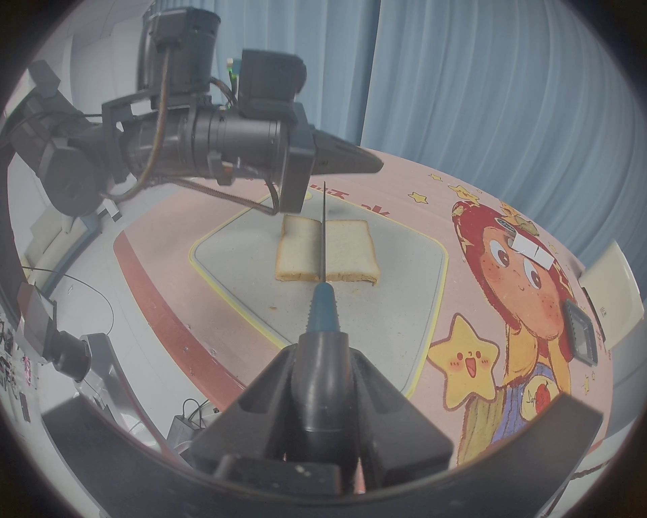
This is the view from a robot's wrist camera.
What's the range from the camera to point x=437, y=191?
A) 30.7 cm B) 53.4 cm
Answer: A)
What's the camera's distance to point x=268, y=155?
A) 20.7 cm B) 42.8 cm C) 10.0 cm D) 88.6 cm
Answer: C)
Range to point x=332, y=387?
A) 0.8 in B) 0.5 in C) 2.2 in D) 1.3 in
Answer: C)
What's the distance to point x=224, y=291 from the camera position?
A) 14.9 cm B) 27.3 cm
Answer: A)
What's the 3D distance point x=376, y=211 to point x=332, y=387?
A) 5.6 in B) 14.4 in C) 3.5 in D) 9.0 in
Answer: D)
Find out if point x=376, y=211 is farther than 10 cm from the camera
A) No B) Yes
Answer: B)
